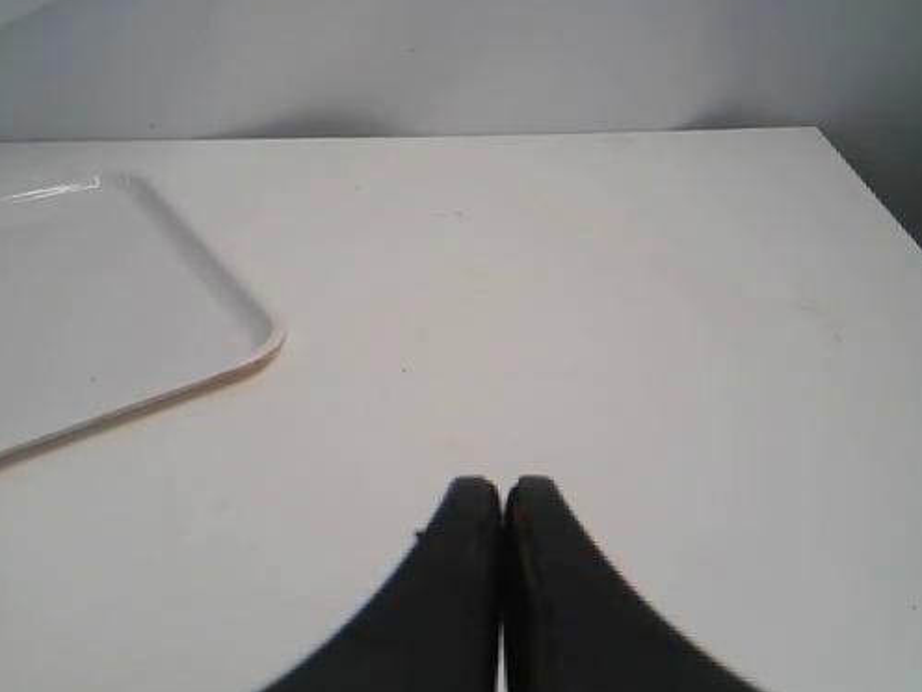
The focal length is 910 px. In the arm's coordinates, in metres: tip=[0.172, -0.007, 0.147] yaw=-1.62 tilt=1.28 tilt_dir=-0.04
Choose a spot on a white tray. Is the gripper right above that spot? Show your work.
White tray: at (64, 324)
Where the gripper would land: below the image
Offset right in the image ≈ -0.216 m
Offset up in the image ≈ 0.308 m
Image right, in the arm's axes = (cos(yaw), sin(yaw)) = (cos(-1.62), sin(-1.62)) = (-0.049, -0.999)
Image up, in the arm's axes = (-sin(yaw), cos(yaw)) = (0.999, -0.049)
Move = offset right × image right + offset up × image up = -0.216 × (-0.049, -0.999) + 0.308 × (0.999, -0.049) = (0.318, 0.201) m
Target = tip + move = (0.172, -0.007) + (0.318, 0.201) = (0.490, 0.194) m
Length of the move = √(0.318² + 0.201²) = 0.376 m
Lined up (within 0.02 m)? 0.376 ≥ 0.02, so no
